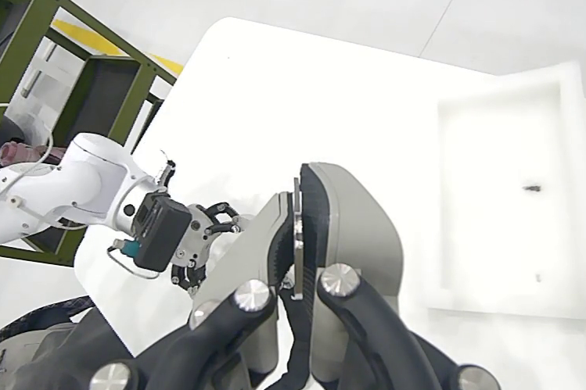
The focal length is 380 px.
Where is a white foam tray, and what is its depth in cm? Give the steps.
Location: (513, 248)
Opposite edges: (521, 73), (521, 315)
Apparent span = 315 - 73 = 242 px
True span ≈ 25.2 cm
Distance = focal length × true span / apparent span = 380 × 25.2 / 242 = 39.6 cm
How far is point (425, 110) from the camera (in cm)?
48.0
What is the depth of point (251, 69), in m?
0.66
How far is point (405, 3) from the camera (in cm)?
128.7
